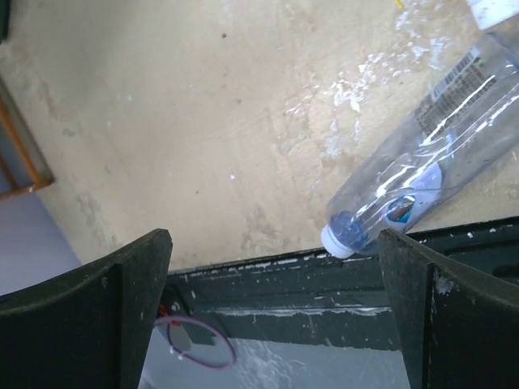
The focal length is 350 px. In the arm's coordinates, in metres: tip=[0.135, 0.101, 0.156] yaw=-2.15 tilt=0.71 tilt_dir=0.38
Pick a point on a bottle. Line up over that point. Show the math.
Bottle: at (501, 92)
Where the gripper would land: (376, 152)
Gap right in the picture ~ 0.063 m
Gap up in the picture ~ 0.051 m
Picture right, in the arm's axes = (cos(yaw), sin(yaw)) = (cos(-2.15), sin(-2.15)) = (-0.547, -0.837)
Picture up, in the arm's axes = (-sin(yaw), cos(yaw)) = (0.837, -0.547)
Move = gap right * picture right + gap up * picture up = 0.063 * (-0.547, -0.837) + 0.051 * (0.837, -0.547) = (0.008, -0.081) m
New position = tip + move = (0.135, 0.101) + (0.008, -0.081) = (0.143, 0.020) m
Distance to move = sqrt(0.008**2 + (-0.081)**2) = 0.081 m
Already lined up (within 0.02 m)? 0.081 >= 0.02, so no
